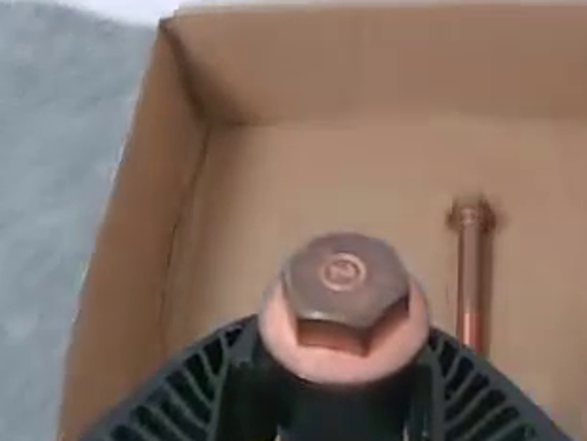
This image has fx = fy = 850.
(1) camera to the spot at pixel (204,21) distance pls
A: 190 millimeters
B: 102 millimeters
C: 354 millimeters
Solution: C
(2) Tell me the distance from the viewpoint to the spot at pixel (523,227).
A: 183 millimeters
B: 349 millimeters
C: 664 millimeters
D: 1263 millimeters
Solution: B
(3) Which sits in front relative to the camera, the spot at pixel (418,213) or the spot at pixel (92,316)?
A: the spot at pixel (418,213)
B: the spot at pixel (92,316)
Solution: B
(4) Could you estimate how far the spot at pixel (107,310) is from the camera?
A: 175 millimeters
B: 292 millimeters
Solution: B
